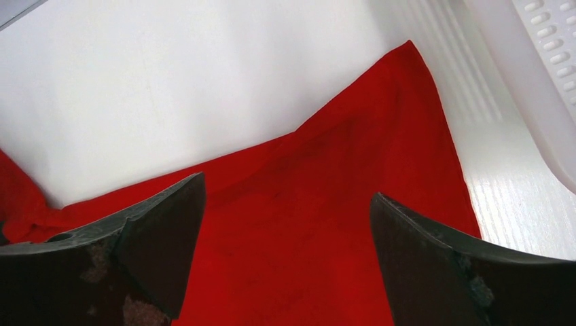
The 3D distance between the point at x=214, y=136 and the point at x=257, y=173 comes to 6 cm.
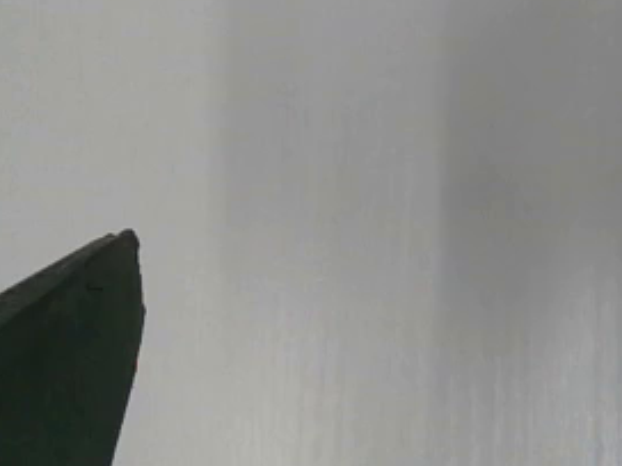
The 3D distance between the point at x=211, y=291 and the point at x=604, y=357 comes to 11 cm.
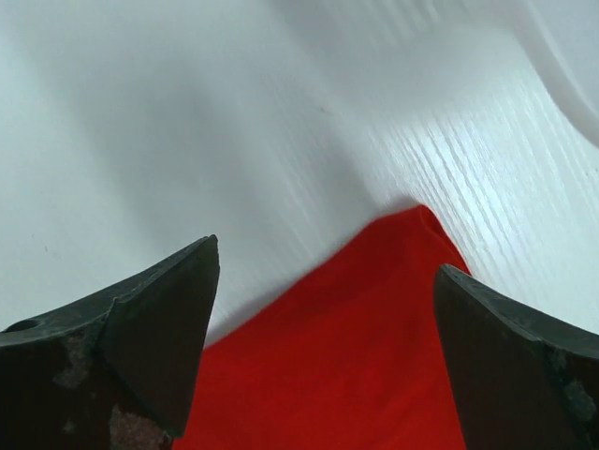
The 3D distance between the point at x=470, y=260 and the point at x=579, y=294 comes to 6 cm.
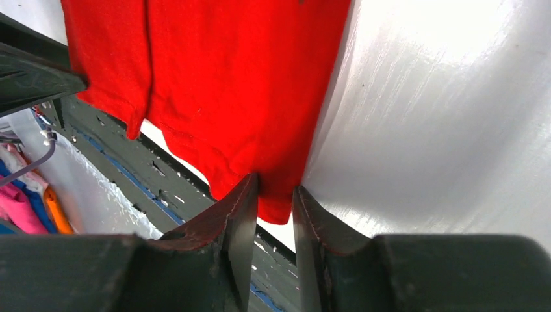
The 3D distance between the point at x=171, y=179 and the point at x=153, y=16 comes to 13 cm.
